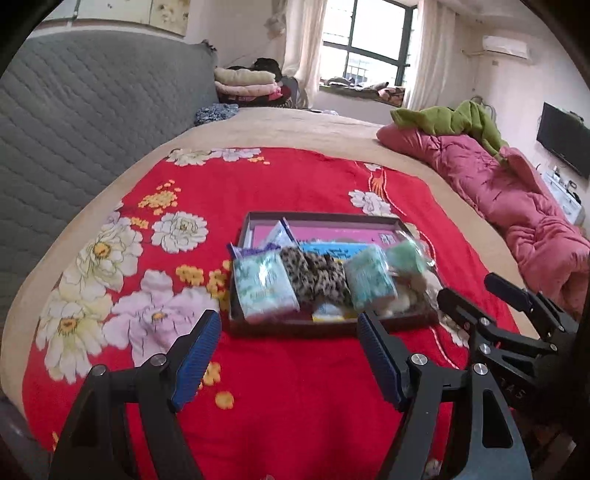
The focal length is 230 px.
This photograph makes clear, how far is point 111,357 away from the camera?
0.600 feet

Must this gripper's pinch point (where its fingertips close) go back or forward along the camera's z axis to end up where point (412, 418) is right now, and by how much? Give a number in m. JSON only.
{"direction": "back", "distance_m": 0.083}

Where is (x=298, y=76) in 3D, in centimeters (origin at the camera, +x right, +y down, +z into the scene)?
(8.8, -199.6, 200.8)

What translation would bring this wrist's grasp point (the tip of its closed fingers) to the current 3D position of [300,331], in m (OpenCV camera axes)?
(0.011, 0.054, 0.120)

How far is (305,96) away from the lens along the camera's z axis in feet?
7.00

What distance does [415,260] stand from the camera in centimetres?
23.9

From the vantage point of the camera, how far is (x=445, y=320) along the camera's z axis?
0.927ft

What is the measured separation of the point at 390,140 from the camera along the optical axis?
0.97 m

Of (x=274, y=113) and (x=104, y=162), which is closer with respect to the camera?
(x=104, y=162)

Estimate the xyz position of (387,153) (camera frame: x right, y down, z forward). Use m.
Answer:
(0.446, -0.467, 0.921)

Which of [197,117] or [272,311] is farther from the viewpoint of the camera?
[197,117]

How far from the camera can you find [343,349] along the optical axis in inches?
9.81

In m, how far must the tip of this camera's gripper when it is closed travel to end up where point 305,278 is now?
0.12

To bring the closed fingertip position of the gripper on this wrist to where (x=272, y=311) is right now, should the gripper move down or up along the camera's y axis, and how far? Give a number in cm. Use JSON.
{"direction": "down", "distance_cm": 2.3}

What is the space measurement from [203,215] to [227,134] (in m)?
0.63

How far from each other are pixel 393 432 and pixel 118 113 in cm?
98.6

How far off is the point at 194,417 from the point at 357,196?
1.744ft

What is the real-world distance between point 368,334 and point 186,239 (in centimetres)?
33.9

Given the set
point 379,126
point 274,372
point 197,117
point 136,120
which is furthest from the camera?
point 379,126

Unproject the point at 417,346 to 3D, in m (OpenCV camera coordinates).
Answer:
(0.168, 0.124, 0.252)

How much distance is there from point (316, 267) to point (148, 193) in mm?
430

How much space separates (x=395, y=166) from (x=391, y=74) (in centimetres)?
325.9

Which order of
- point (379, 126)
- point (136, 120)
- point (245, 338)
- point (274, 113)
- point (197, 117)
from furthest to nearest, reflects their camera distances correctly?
1. point (379, 126)
2. point (274, 113)
3. point (197, 117)
4. point (136, 120)
5. point (245, 338)

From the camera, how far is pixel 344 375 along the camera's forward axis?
22.7cm

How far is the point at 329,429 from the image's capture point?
0.18 m

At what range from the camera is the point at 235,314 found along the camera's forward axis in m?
0.25
